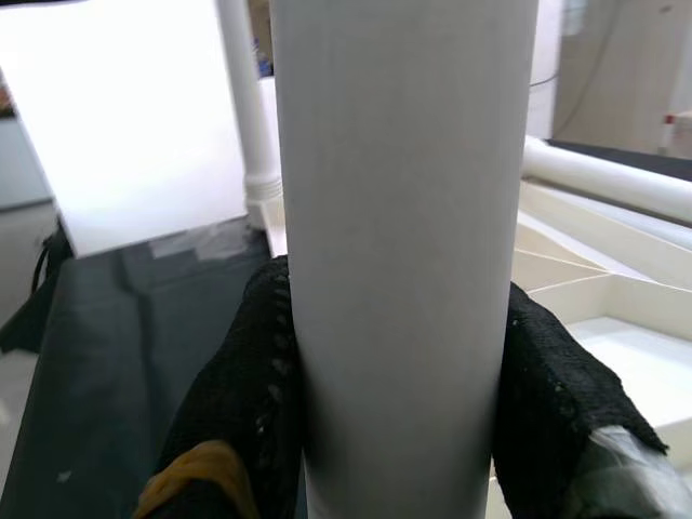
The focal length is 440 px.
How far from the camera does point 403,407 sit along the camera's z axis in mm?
61

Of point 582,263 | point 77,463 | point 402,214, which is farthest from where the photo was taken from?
point 582,263

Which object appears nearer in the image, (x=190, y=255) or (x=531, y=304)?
(x=531, y=304)

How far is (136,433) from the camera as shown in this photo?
0.799 feet

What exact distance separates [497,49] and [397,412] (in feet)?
0.16

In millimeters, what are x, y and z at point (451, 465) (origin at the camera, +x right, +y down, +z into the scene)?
(16, 31, 66)

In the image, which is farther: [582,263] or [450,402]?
[582,263]

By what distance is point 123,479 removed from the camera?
0.714 feet

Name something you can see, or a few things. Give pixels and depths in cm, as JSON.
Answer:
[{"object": "leg", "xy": [401, 217], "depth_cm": 5.4}]

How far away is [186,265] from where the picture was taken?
433mm

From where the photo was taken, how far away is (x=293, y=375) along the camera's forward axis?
6.6 cm

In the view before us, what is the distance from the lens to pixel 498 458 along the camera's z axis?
0.235 ft

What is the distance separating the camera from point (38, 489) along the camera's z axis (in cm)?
21.7

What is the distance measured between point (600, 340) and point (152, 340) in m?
0.30

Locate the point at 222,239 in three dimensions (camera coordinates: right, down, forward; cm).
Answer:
(-13.6, -1.8, 48.4)

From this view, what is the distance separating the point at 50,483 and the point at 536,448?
249 millimetres

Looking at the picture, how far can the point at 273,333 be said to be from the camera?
0.220 feet
